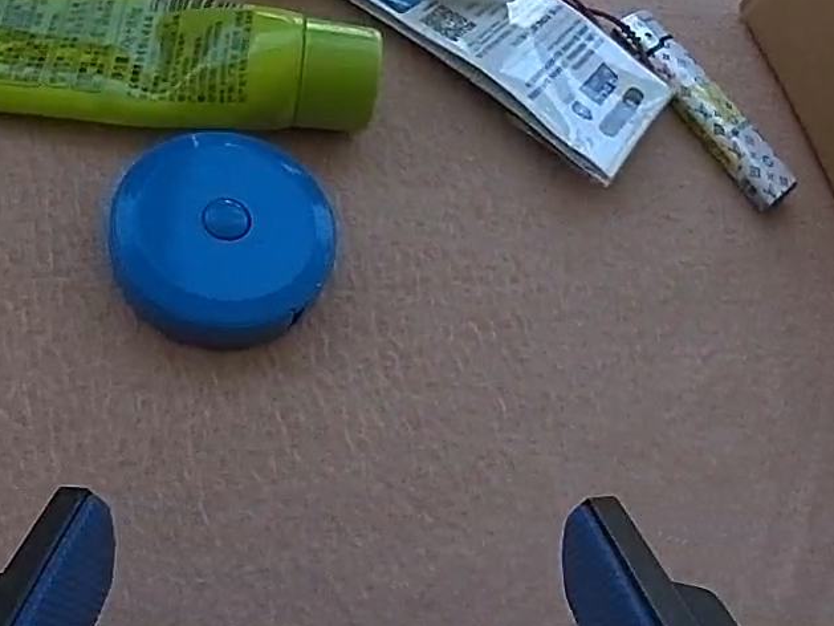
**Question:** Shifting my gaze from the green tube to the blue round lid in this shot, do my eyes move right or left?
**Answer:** right

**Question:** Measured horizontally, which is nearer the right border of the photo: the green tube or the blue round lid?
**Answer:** the blue round lid

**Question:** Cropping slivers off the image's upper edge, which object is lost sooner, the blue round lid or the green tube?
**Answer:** the green tube

